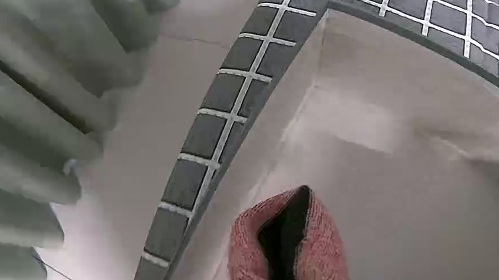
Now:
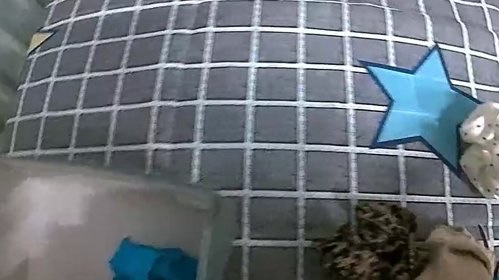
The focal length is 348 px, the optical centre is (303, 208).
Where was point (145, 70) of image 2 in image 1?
[450, 35]
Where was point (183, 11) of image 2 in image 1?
[477, 1]
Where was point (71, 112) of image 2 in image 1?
hidden
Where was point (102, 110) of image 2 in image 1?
hidden
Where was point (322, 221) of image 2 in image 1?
out of view
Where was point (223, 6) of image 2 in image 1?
out of view
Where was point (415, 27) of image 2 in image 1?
out of view
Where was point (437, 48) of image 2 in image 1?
out of view
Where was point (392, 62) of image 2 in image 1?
out of view
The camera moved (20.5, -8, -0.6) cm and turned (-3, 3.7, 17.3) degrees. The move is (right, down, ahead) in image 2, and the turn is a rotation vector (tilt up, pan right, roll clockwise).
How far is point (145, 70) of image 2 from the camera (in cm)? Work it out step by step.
Same point in image 1: (450, 35)
Lens distortion: too large to triangulate
Estimated depth: about 27.5 cm
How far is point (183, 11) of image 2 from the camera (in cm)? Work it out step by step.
Same point in image 1: (477, 1)
Lens distortion: too large to triangulate
Estimated depth: about 28.4 cm
